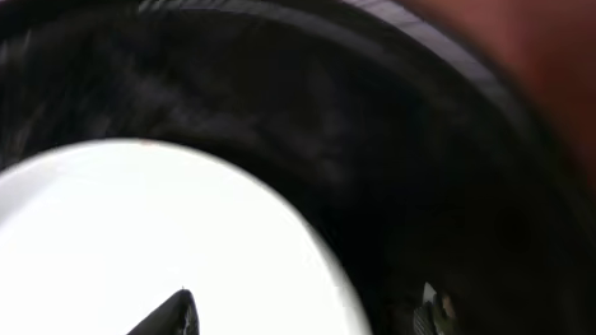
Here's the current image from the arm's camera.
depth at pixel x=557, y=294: 156 millimetres.
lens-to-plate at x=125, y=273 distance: 162 millimetres.
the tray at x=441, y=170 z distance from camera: 165 millimetres.
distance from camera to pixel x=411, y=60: 166 millimetres.
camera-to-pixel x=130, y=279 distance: 161 millimetres.
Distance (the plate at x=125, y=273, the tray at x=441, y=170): 132 millimetres.
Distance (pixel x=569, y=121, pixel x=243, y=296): 153 millimetres.
